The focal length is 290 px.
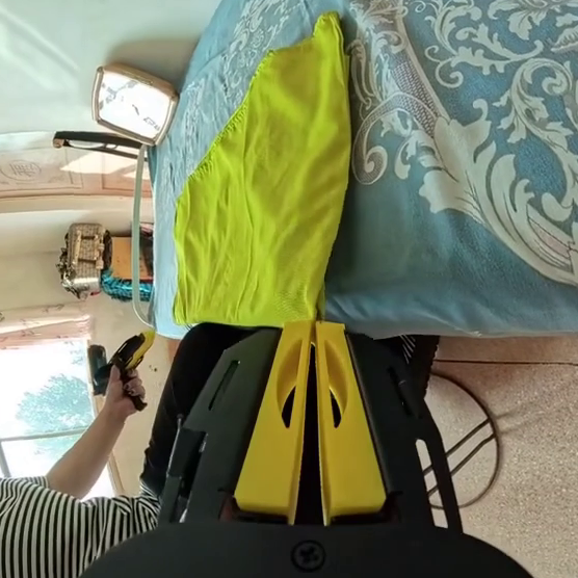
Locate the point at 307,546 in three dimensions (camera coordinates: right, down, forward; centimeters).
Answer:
(0.3, 4.8, 4.1)

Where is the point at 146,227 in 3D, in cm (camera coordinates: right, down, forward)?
(-155.1, -70.1, 297.0)

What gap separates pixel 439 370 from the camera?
0.82 m

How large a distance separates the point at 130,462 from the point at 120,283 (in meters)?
2.51

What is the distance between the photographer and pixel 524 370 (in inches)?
23.33

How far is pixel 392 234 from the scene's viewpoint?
0.752ft

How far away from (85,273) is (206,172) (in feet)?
8.67

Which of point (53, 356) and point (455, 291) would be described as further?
point (53, 356)

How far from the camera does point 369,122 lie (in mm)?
260

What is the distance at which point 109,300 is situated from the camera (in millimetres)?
3459

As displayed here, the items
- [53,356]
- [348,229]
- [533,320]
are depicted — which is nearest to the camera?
[533,320]

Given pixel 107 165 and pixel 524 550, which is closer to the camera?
pixel 524 550

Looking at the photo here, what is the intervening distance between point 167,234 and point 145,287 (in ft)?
7.36

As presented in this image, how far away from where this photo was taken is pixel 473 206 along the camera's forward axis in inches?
6.68

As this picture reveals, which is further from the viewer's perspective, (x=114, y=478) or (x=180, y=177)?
(x=114, y=478)

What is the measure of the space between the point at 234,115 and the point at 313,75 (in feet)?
0.96

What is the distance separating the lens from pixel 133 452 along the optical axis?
334.6 centimetres

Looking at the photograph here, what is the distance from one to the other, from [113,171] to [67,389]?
295.9 cm

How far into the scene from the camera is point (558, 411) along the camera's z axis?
491 millimetres

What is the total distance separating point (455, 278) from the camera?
7.40 inches

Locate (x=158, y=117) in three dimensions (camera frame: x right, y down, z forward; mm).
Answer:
(-659, -873, 1279)

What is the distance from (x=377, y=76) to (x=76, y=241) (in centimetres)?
322.3

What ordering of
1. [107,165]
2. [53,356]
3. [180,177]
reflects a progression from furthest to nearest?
[53,356]
[107,165]
[180,177]
